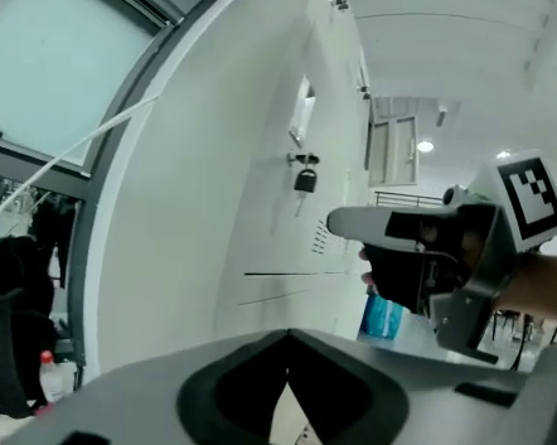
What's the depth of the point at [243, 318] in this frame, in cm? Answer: About 18.0 centimetres
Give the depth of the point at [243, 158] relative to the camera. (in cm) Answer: About 17.1 centimetres
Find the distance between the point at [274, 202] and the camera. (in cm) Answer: About 20.5 centimetres
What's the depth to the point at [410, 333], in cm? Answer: About 186.3 centimetres
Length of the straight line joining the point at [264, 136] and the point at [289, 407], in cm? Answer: About 53.2 centimetres
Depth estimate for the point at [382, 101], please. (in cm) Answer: About 403.3 centimetres
